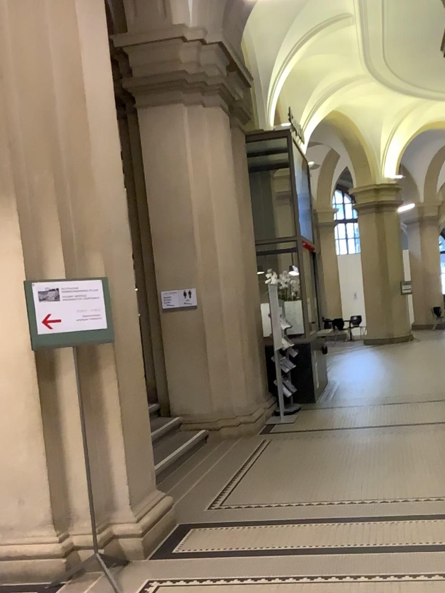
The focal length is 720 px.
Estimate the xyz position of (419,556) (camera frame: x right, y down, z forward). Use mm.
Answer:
(1130, 1487, 3999)

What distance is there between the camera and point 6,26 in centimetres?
456

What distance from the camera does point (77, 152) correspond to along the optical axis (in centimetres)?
480

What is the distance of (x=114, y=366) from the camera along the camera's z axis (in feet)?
15.4

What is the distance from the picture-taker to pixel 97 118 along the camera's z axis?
196 inches

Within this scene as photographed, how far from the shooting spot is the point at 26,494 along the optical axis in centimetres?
449

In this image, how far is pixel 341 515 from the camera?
15.7 feet

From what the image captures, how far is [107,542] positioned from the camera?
456 centimetres

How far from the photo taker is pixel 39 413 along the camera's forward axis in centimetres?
449

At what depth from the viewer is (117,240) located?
194 inches

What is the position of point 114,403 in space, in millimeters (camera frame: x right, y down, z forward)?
(-691, 685, 4629)

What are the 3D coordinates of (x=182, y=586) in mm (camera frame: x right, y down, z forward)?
(-225, 1610, 3928)
